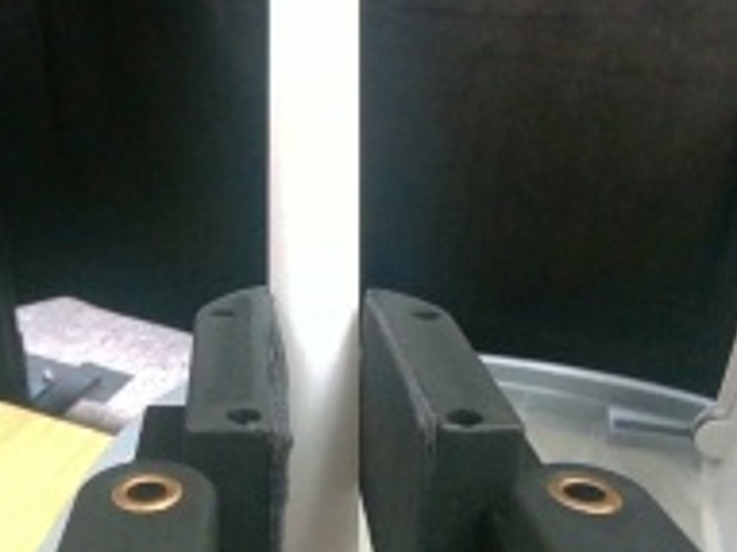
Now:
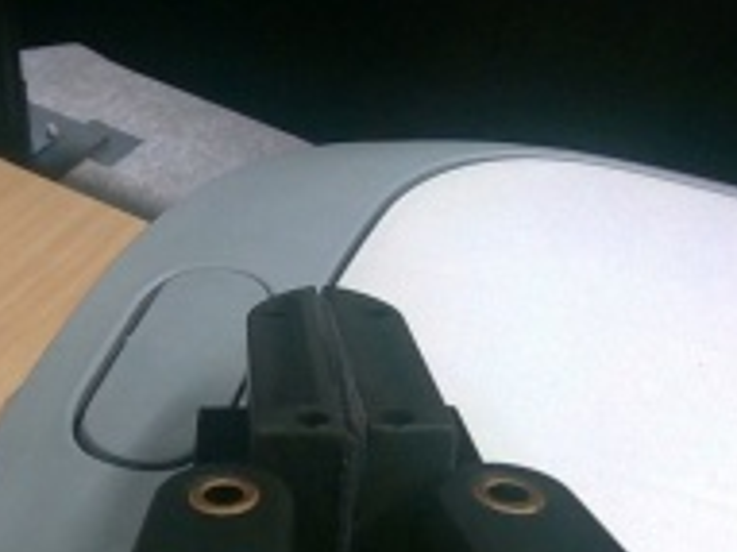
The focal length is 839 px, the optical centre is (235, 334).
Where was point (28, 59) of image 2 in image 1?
[23, 314]
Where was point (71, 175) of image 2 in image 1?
[70, 413]
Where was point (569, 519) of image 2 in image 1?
on the gripper
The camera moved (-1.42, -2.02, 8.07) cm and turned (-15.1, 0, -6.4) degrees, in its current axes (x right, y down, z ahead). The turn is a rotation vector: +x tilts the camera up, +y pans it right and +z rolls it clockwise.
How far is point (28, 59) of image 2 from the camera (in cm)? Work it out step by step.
In image 1: (23, 314)
Lens distortion: small
With the camera's turn undone = (23, 314) rotated by (15.1, 0, 6.4) degrees = (30, 61)
Disparity in x = 30 - 28 = 2 px, too small to triangulate
Estimated depth ≈ 175.6 cm
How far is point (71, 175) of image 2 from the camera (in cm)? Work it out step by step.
In image 1: (70, 413)
Lens distortion: small
With the camera's turn undone = (70, 413) rotated by (15.1, 0, 6.4) degrees = (72, 171)
Disparity in y = 171 - 175 = -4 px, too small to triangulate
Estimated depth ≈ 149.3 cm
